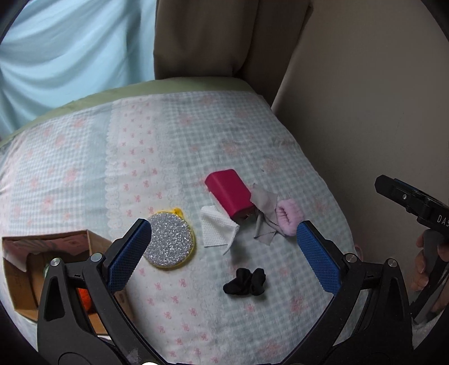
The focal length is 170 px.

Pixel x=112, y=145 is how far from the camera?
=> ~383 millimetres
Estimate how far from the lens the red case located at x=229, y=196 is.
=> ~322 millimetres
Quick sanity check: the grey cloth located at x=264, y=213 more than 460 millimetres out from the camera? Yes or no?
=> no
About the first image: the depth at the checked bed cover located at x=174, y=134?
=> ~438 millimetres
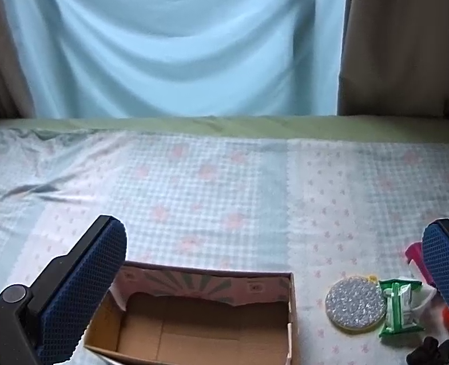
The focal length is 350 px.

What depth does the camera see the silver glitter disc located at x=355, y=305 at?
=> ~564 millimetres
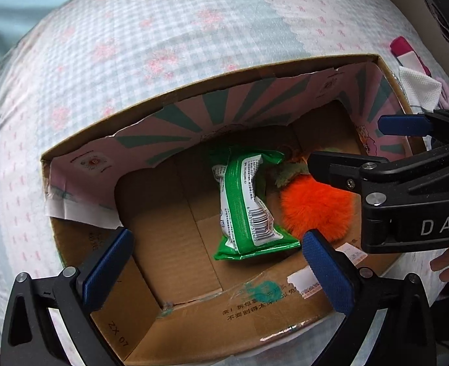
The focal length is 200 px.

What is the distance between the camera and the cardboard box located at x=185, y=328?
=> ~134 millimetres
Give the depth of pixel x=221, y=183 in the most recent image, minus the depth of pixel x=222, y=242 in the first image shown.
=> -139 millimetres
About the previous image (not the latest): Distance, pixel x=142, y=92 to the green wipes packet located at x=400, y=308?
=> ~1120 millimetres
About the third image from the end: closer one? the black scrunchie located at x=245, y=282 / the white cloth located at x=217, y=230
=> the black scrunchie
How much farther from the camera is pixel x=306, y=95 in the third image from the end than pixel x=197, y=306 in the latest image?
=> 431 millimetres
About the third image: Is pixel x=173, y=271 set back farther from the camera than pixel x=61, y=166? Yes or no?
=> yes
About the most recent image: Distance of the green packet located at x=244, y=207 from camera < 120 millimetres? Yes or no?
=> no
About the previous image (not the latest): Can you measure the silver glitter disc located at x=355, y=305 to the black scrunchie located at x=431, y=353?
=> ~164 millimetres
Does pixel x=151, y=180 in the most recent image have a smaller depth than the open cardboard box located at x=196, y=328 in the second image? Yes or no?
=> yes
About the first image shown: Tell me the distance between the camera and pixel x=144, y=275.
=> ~255 millimetres
